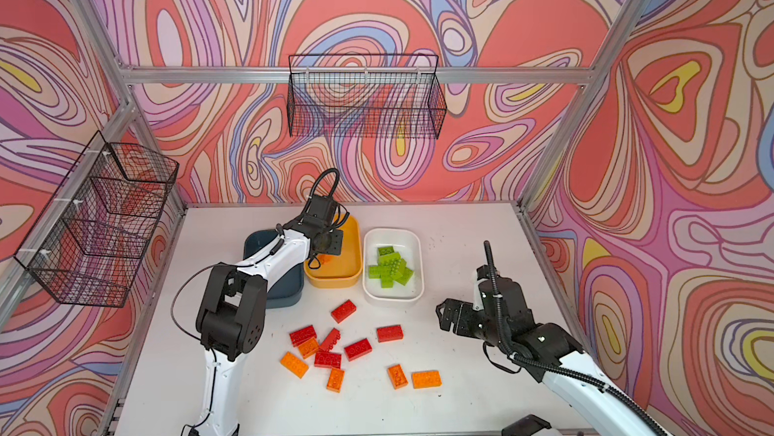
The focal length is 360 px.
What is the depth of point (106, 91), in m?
0.90
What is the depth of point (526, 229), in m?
1.22
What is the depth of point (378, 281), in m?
1.04
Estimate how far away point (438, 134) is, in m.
0.88
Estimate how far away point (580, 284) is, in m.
1.01
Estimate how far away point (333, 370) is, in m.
0.86
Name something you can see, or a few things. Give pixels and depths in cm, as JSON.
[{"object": "green lego brick", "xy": [393, 259], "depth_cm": 106.3}, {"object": "small orange lego brick", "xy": [306, 348], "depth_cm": 89.9}, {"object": "orange lego brick", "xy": [335, 379], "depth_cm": 85.9}, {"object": "long green lego brick", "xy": [374, 272], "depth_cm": 104.7}, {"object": "green lego brick", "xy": [405, 274], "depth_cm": 101.8}, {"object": "orange lego brick", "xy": [420, 380], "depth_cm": 84.7}]
